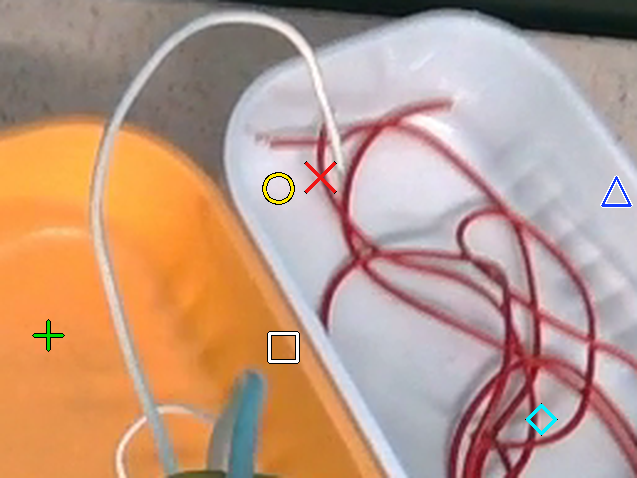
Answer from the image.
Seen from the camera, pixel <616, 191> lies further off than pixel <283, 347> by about 88 millimetres.
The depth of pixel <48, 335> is 343 millimetres.
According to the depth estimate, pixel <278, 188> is 399 millimetres from the camera.
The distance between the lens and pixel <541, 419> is 405 millimetres.
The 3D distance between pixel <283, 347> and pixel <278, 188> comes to 101 millimetres.
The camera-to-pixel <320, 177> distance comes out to 405 millimetres.
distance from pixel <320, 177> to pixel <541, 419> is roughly 132 millimetres
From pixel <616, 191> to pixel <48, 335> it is 231 millimetres.
